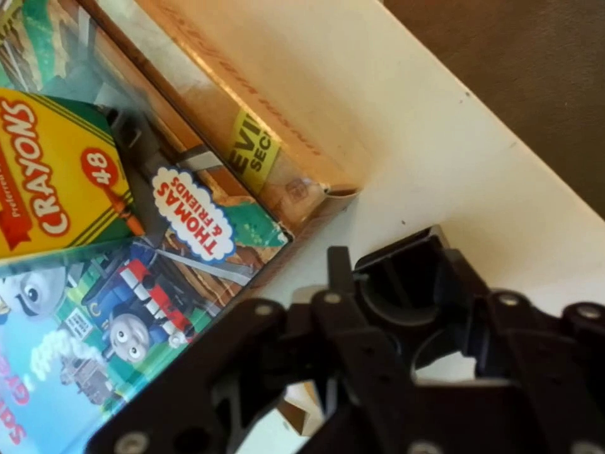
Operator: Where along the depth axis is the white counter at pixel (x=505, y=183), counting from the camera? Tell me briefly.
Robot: In this image, the depth of the white counter at pixel (x=505, y=183) is roughly 9.3in.
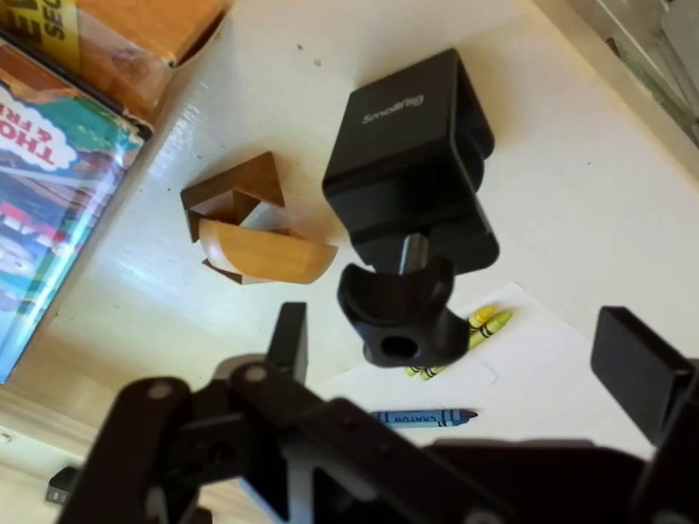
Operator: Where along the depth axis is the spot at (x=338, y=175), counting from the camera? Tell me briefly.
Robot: In this image, the depth of the spot at (x=338, y=175) is roughly 7.0in.
